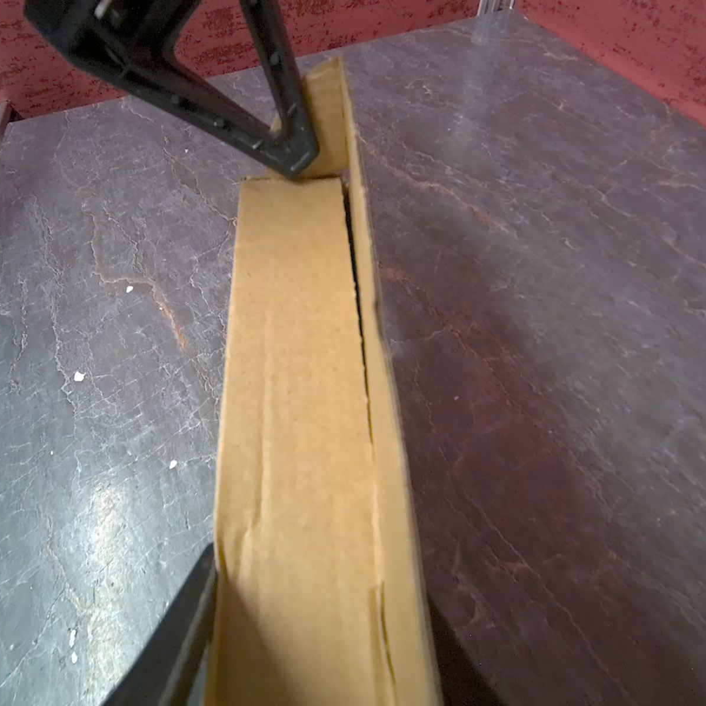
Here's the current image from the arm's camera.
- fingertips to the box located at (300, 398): 3.8cm
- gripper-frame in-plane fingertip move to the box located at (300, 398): right by 0.3cm; up by 2.9cm
